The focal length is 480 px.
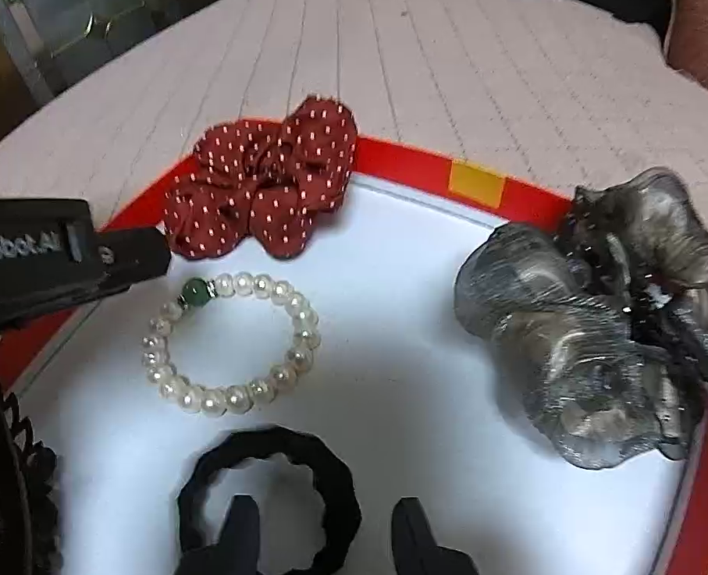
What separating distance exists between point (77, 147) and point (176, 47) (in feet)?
0.643

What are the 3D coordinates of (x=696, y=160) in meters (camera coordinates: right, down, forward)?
(0.231, -0.100, 0.259)

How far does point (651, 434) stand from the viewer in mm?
117

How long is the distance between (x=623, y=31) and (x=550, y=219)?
38.8 cm

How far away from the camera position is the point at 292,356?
0.171 meters

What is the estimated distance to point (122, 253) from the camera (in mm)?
136

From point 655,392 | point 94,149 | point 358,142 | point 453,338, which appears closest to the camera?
point 655,392

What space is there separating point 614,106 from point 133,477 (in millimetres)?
371

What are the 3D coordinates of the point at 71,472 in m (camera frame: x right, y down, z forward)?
(-0.107, 0.065, 0.148)

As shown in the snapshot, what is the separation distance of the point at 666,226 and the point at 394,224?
0.117 metres

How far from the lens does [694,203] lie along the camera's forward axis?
230 millimetres

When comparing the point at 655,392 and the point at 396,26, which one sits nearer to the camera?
the point at 655,392

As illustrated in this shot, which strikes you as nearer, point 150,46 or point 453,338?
point 453,338

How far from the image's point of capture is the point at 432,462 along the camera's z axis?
14.2 cm

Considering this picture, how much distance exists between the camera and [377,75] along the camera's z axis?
33.4 cm

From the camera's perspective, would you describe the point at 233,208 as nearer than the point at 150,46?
Yes

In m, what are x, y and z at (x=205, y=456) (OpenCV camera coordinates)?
(-0.047, 0.053, 0.141)

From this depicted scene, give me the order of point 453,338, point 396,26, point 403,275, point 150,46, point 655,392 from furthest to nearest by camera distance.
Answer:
point 150,46, point 396,26, point 403,275, point 453,338, point 655,392

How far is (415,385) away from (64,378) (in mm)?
147

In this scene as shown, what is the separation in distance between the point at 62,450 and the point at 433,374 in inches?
5.72

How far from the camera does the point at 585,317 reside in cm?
12.4

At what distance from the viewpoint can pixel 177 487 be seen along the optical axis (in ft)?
0.465

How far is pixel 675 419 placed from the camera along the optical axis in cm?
11.7
